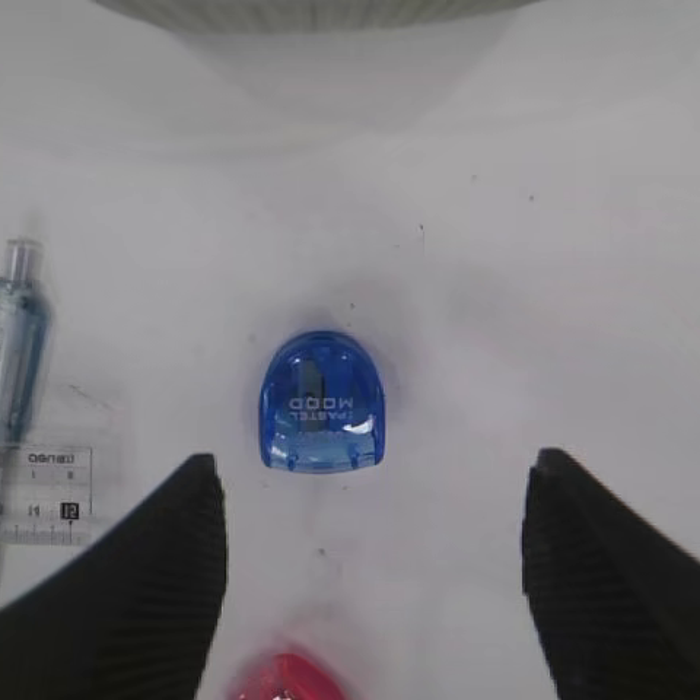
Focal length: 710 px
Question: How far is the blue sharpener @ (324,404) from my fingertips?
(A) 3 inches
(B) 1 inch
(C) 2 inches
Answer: A

